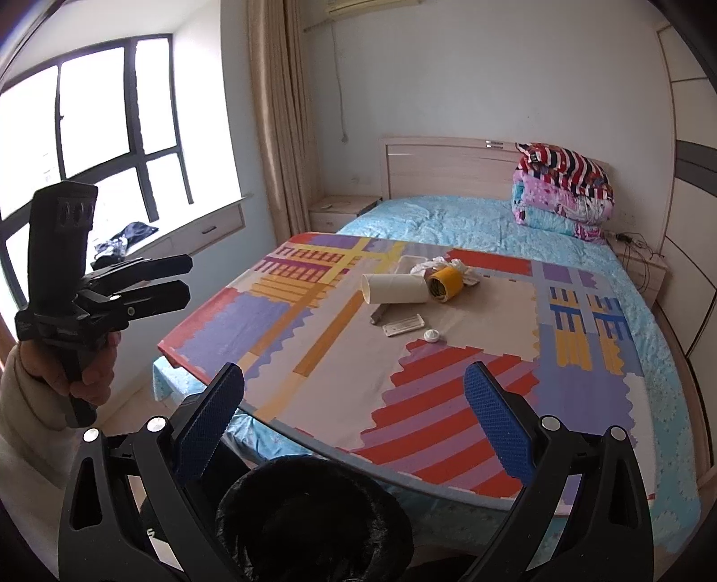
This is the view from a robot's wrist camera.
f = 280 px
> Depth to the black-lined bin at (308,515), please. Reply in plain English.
In this image, the depth of the black-lined bin at (308,515) is roughly 37.1 cm.
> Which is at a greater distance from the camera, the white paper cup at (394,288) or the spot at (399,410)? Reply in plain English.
Depth comparison of the white paper cup at (394,288) and the spot at (399,410): the farther is the white paper cup at (394,288).
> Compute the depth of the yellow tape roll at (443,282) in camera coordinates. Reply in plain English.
From where the picture was taken, the yellow tape roll at (443,282) is about 40.4 cm away.
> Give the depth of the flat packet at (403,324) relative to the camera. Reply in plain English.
Measured from the camera, the flat packet at (403,324) is 39.6 cm away.
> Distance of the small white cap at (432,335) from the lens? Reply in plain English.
From where the picture was taken, the small white cap at (432,335) is about 36.3 cm away.
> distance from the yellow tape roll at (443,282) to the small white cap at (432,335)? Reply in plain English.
The vector from the yellow tape roll at (443,282) to the small white cap at (432,335) has a length of 9.1 cm.
